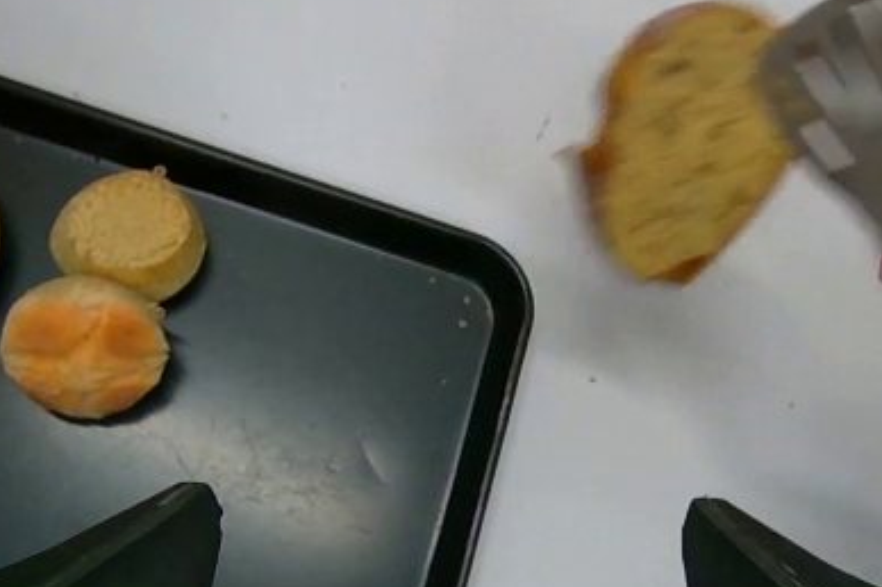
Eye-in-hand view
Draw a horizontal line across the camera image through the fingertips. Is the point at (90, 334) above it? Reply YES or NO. YES
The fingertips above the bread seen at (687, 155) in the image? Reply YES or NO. NO
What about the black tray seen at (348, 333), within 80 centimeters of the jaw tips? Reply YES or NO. YES
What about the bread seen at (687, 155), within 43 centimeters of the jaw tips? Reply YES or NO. YES
